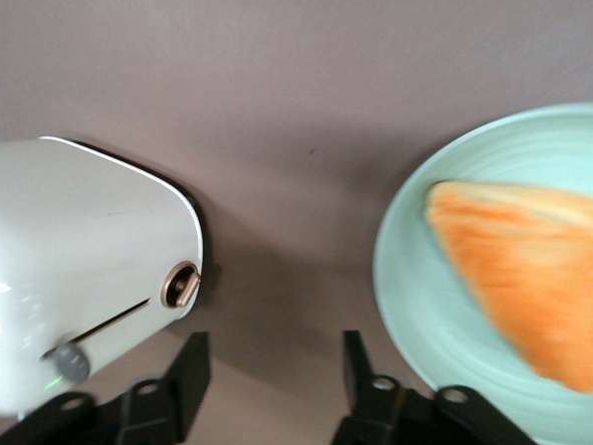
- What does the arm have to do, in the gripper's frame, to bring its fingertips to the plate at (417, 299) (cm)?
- Measured from the fingertips in the end effector's frame, the plate at (417, 299) lies 8.8 centimeters to the right, 2.1 centimeters down and 10.7 centimeters forward.
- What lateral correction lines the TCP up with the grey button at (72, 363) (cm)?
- I'd say 12.2 centimeters to the left.
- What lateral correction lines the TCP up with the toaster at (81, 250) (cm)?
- I'd say 12.4 centimeters to the left.
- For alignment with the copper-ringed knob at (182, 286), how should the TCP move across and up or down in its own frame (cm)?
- It's 8.9 centimeters to the left and 2.8 centimeters down in the gripper's frame.
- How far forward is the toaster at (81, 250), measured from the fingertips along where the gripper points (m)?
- The toaster at (81, 250) is 0.077 meters ahead.
